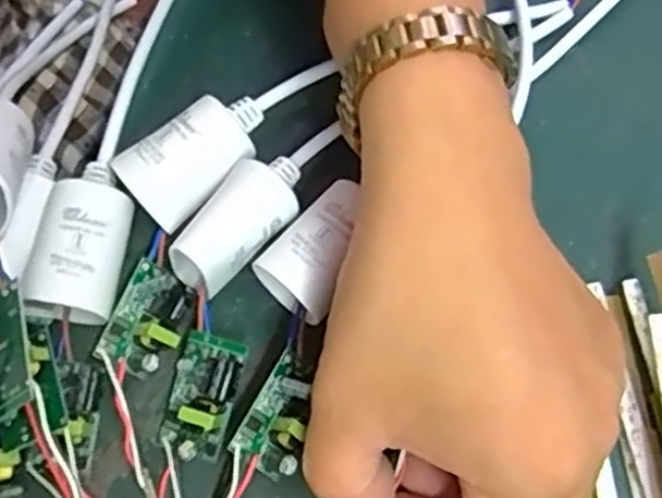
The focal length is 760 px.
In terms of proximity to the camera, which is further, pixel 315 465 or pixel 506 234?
pixel 315 465

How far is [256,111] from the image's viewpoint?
27.1cm

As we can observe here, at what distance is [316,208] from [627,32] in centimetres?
15.4

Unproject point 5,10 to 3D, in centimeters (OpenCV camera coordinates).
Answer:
(-11.7, -8.6, 27.6)

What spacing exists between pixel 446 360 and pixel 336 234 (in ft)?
0.235

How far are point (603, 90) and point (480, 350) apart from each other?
0.523ft

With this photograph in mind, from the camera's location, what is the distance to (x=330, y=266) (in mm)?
239

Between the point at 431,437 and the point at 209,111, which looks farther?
the point at 209,111

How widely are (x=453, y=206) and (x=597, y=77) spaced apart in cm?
13.9

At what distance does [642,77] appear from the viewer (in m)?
0.297

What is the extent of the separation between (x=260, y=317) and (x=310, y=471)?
0.202ft

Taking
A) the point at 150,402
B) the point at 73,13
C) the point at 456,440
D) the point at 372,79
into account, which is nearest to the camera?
the point at 456,440

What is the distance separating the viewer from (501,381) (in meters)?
0.180

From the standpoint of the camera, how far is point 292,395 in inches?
9.23

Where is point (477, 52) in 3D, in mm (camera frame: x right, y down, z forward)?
(41, -55, 211)

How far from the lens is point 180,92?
29.2 cm

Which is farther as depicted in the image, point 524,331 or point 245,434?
point 245,434

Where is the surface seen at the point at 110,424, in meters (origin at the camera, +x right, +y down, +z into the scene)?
(-0.071, 0.057, 0.249)

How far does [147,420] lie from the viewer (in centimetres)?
25.1

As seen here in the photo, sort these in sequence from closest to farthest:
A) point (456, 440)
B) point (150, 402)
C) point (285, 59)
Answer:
point (456, 440)
point (150, 402)
point (285, 59)

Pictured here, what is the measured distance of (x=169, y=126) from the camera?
258mm

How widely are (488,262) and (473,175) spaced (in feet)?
0.081

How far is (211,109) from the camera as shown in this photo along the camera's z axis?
0.260 metres
